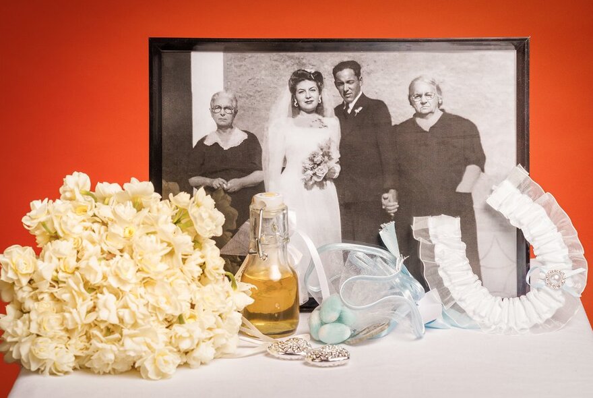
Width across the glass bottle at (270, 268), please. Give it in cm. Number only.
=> 4.1
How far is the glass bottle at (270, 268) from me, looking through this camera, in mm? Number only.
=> 791
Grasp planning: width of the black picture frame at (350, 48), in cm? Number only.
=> 32.0
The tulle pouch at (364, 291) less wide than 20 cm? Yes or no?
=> yes
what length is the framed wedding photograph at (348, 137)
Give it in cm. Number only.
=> 32.0
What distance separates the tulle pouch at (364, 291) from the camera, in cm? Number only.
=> 81.0
